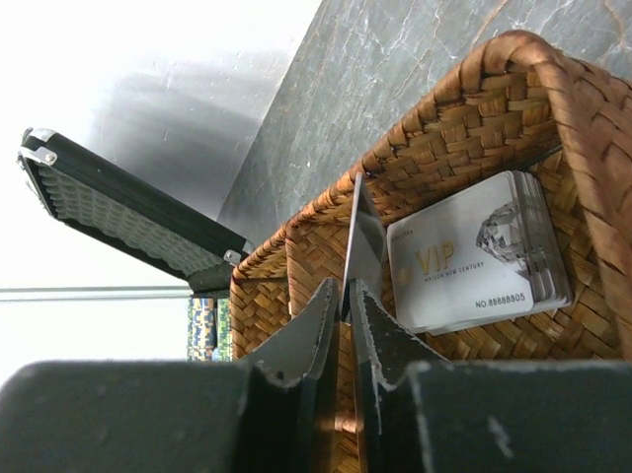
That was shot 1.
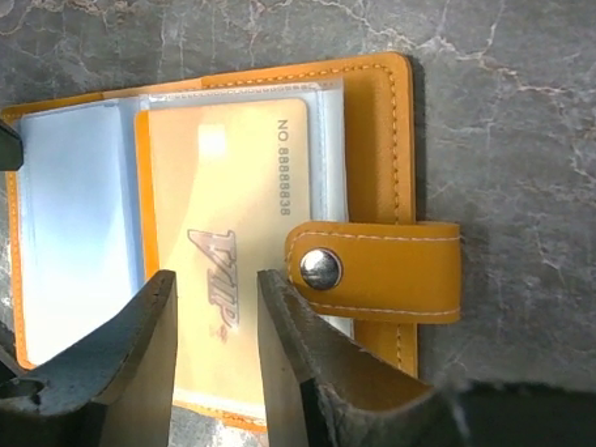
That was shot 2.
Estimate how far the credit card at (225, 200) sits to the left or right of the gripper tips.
right: 0.2 centimetres
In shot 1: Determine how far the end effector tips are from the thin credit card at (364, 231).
around 2.2 centimetres
